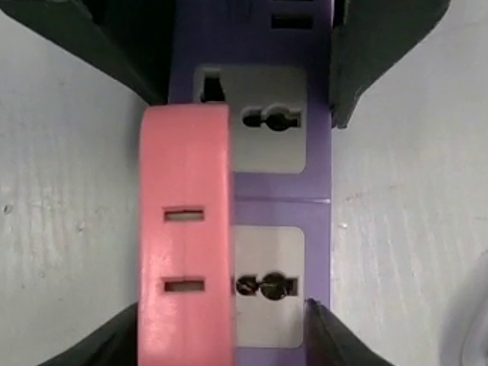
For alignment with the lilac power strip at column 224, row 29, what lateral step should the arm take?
0.2 cm left
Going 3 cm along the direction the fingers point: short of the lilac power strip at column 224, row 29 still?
yes
